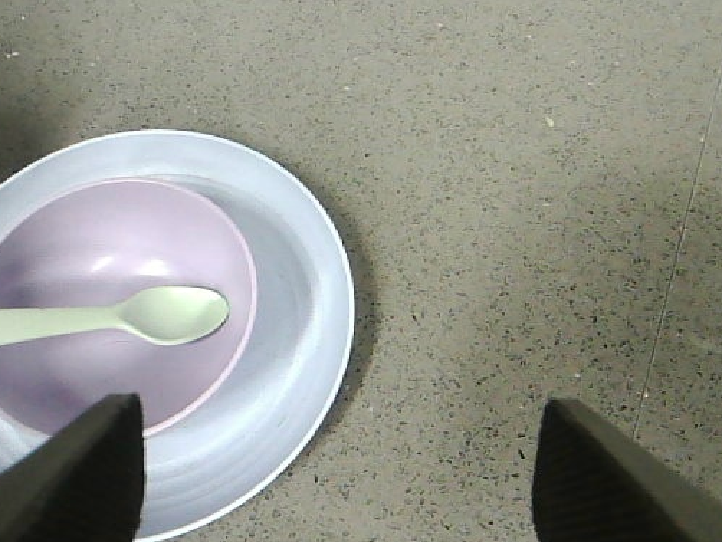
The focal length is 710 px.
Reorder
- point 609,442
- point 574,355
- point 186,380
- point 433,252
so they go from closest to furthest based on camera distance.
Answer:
point 609,442 < point 186,380 < point 574,355 < point 433,252

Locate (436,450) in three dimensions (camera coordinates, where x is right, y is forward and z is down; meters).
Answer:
(0.037, 0.357, 0.089)

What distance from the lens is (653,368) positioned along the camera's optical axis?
377 millimetres

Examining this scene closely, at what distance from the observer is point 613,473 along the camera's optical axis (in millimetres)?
93

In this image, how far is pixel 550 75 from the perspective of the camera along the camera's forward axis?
468 mm

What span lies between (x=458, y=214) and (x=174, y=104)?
0.641 feet

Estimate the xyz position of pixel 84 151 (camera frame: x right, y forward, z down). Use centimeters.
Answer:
(-15.7, 40.6, -6.8)

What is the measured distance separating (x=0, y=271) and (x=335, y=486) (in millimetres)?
193

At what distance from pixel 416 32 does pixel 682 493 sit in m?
0.440

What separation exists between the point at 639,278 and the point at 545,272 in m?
0.051

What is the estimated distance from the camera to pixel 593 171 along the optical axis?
1.422ft

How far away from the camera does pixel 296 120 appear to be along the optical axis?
452 mm

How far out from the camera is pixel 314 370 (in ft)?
1.180

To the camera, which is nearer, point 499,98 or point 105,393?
point 105,393

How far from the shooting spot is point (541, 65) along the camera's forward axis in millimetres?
472

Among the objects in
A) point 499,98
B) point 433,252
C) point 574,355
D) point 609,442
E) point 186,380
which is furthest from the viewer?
point 499,98

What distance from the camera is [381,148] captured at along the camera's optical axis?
0.442m

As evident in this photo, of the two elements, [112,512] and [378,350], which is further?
[378,350]

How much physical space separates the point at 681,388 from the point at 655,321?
38mm

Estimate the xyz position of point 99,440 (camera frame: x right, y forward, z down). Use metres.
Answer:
(-0.036, 0.097, 0.023)

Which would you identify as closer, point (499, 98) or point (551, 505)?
point (551, 505)

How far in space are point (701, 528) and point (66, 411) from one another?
312 millimetres

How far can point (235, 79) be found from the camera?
0.468m
